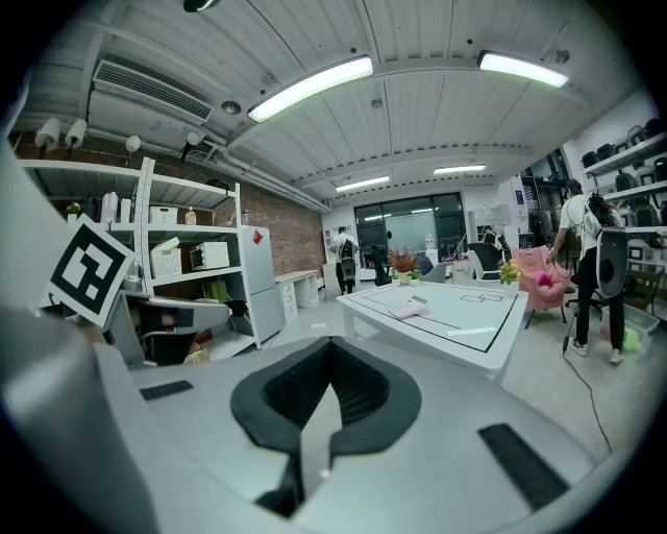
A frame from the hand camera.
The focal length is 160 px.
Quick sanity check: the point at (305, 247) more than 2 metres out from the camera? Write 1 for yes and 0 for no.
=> 1
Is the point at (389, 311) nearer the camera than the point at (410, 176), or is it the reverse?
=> the point at (389, 311)
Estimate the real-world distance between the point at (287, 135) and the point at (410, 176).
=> 3.34 metres
